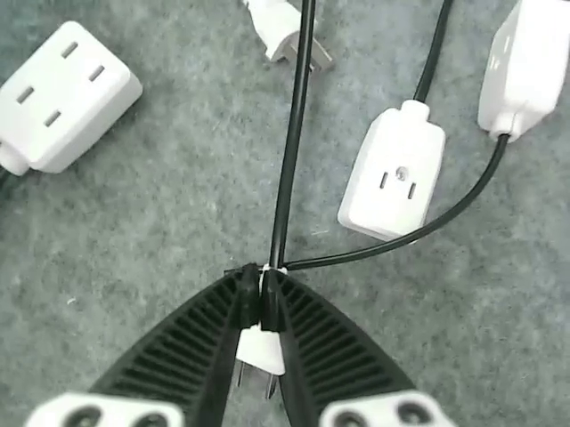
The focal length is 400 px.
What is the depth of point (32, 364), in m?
0.16
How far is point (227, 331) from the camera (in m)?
0.10
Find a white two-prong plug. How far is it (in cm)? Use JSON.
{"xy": [260, 350], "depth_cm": 13.7}
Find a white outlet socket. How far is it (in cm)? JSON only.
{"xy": [392, 182], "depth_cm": 15.5}
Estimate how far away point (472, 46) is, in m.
0.18
